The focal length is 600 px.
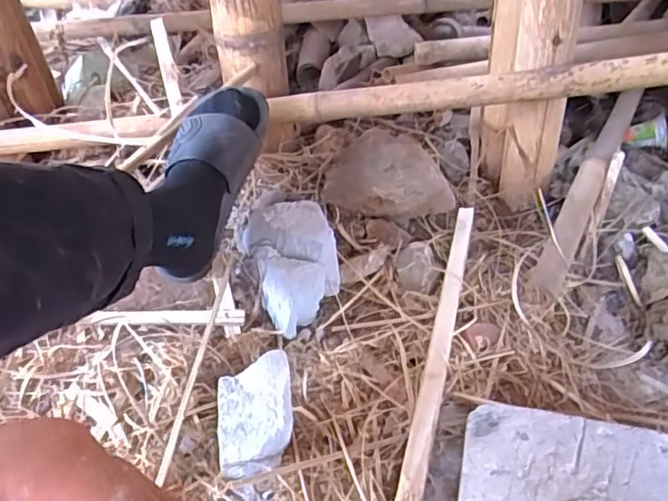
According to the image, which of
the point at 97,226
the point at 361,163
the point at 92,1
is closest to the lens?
the point at 97,226

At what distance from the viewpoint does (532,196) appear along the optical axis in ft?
3.16

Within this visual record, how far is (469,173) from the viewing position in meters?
1.03

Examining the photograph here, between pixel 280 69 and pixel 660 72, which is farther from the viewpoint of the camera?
pixel 280 69

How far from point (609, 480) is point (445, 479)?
0.549ft

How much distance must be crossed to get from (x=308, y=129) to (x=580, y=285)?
0.59 meters

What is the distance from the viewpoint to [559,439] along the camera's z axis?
0.55 meters

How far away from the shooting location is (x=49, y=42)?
1373 mm

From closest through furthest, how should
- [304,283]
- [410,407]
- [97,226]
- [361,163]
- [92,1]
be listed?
1. [97,226]
2. [410,407]
3. [304,283]
4. [361,163]
5. [92,1]

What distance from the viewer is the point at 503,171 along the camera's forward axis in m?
0.99

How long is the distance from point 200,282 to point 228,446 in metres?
0.31

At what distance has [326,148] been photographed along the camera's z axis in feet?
3.45

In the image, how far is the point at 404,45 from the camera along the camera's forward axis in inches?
58.77

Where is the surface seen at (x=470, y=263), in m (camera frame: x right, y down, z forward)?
(0.196, 0.018, 0.856)

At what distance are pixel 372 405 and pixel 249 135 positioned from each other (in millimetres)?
376

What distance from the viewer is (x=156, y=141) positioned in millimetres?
846

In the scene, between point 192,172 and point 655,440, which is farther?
point 192,172

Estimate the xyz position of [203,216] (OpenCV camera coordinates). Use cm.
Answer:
(-15.8, -4.1, 72.3)

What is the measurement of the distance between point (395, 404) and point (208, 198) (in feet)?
1.09

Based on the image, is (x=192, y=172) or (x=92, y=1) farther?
(x=92, y=1)

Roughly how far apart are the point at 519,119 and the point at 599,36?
1.558 ft

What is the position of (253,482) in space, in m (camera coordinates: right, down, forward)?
(-0.080, 0.229, 0.591)

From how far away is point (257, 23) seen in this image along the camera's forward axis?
0.89 metres
